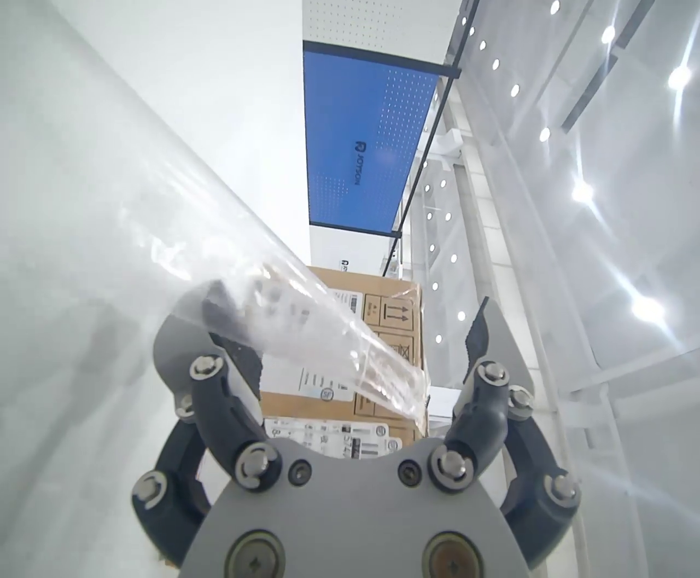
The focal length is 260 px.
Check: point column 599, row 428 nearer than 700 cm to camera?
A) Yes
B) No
A)
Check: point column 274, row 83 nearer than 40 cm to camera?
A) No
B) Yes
B)
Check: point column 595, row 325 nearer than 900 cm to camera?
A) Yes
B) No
A)
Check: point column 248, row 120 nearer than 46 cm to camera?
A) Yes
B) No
A)
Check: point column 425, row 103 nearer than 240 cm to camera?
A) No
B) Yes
B)
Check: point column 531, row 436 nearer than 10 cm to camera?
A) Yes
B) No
A)
